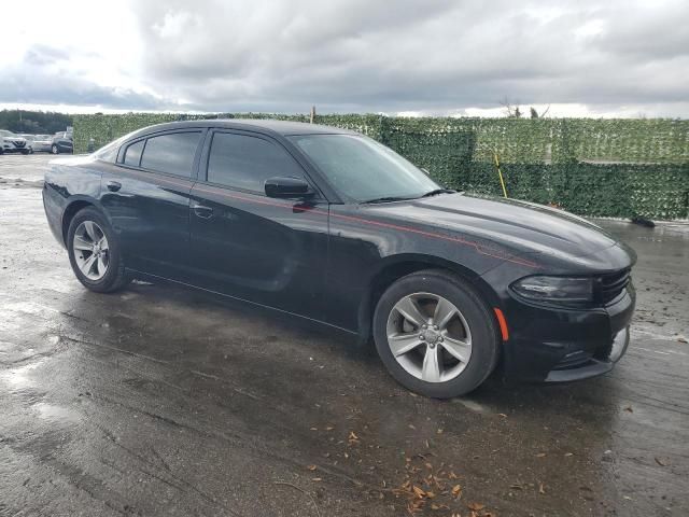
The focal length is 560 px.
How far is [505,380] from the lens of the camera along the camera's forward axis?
3250 millimetres

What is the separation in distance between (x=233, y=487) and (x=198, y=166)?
2743 mm

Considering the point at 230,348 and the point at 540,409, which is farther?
the point at 230,348

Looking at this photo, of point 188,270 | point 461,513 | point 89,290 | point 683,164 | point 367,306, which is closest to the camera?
point 461,513

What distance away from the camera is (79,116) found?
2266cm

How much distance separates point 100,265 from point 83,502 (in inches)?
127

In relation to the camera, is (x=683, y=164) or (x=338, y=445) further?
(x=683, y=164)

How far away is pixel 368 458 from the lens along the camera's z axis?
9.02ft

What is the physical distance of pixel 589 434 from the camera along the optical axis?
3037mm

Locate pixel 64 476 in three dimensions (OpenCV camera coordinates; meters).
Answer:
(-1.27, 0.99, 2.52)

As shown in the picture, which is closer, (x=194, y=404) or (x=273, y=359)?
(x=194, y=404)

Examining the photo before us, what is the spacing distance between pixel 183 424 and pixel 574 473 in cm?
201

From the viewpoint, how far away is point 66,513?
2281mm

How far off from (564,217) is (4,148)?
38.7 m

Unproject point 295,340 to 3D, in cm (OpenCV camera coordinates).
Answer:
(-38, 64, 433)

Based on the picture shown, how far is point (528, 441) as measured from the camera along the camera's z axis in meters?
2.97

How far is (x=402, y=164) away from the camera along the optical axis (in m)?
4.83

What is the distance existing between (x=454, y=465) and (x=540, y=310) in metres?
0.96

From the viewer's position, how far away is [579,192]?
11938mm

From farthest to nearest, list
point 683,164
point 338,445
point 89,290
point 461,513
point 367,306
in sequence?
point 683,164, point 89,290, point 367,306, point 338,445, point 461,513

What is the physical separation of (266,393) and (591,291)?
6.55 ft

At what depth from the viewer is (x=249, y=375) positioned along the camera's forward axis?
12.1ft

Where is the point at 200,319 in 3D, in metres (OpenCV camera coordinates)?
(-1.23, 0.52, 4.76)
